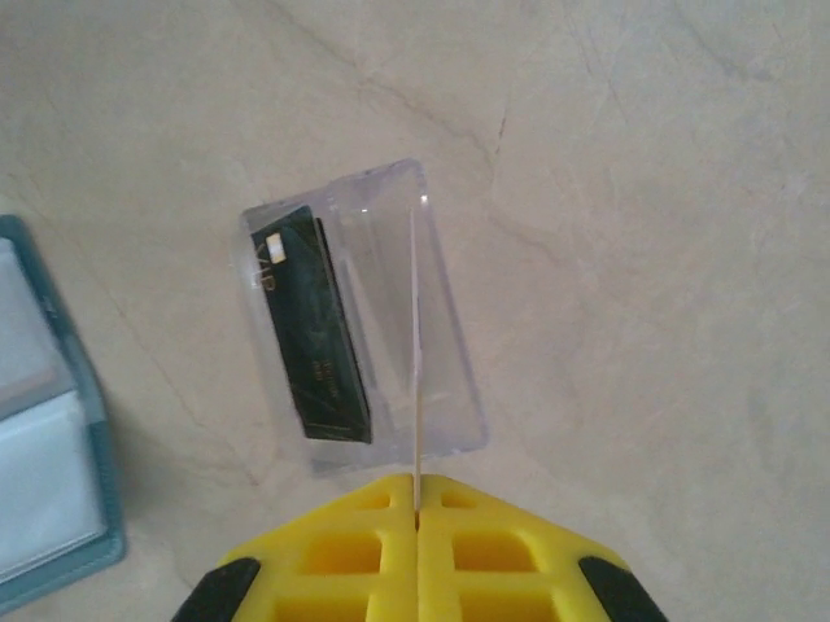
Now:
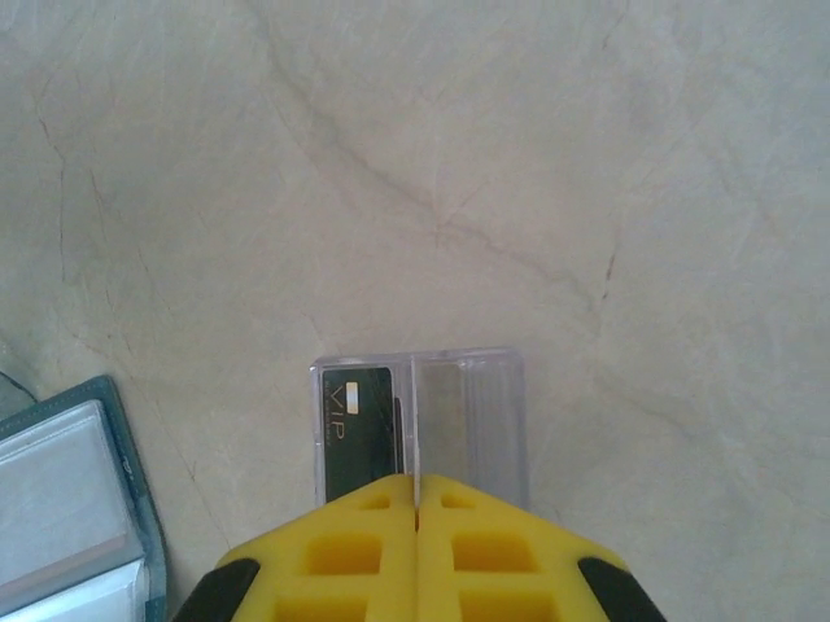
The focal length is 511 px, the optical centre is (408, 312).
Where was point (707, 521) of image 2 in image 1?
[565, 322]
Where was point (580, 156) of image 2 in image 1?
[481, 31]
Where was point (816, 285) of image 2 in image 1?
[643, 149]
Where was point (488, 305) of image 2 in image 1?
[404, 154]
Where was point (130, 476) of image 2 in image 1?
[52, 314]
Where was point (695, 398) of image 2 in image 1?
[561, 232]
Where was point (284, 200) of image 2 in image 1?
[209, 46]
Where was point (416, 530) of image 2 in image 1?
on the gripper
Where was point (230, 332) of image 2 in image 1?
[156, 173]
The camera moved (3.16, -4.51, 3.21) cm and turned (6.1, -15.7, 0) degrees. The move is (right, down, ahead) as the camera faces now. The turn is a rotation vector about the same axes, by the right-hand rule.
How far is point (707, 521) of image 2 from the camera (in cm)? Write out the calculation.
Same point in image 1: (565, 322)
Lens distortion: small
With the camera's turn undone = (565, 322) rotated by (-6.1, 15.7, 0) degrees = (739, 382)
Disparity in y = 382 - 521 = -139 px
Pixels from centre = 382 - 312 = 70 px
Depth = (focal length × move down - pixels from centre × move ahead) / disparity = (511 × (-4.51) - 70 × 3.21) / (-139) = (-2304.61 - 224.7) / (-139) = -2529.31 / (-139) = 18.2 cm
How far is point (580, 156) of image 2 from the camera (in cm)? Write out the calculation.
Same point in image 1: (481, 31)
Lens distortion: small
With the camera's turn undone = (481, 31) rotated by (-6.1, 15.7, 0) degrees = (626, 80)
Disparity in y = 80 - 156 = -76 px
Pixels from centre = 80 - 312 = -232 px
Depth = (focal length × move down - pixels from centre × move ahead) / disparity = (511 × (-4.51) - (-232) × 3.21) / (-76) = (-2304.61 - (-744.72)) / (-76) = -1559.89 / (-76) = 20.5 cm
